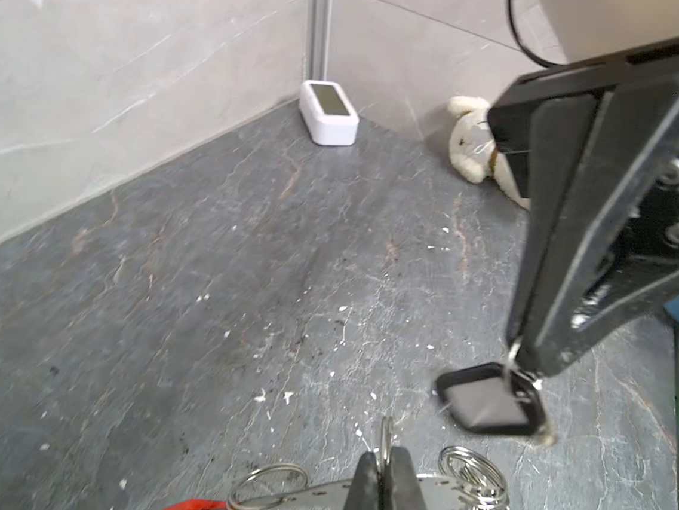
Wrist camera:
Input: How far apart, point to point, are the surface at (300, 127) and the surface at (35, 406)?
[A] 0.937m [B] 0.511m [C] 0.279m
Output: [B] 0.511m
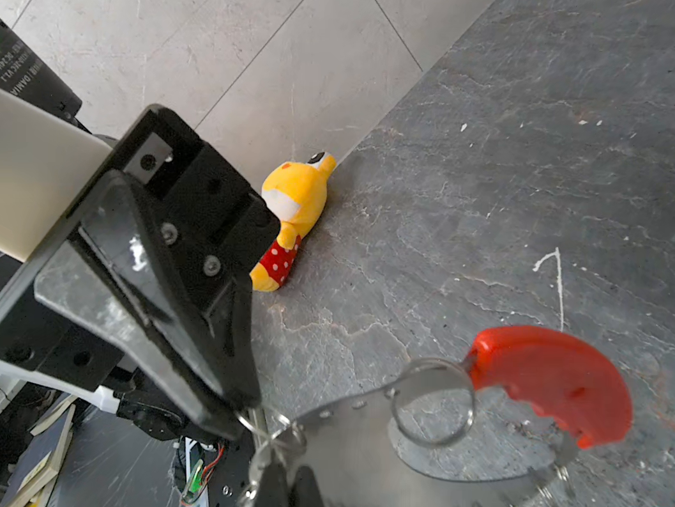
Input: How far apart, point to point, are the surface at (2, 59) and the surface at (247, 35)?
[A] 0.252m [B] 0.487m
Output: [B] 0.487m
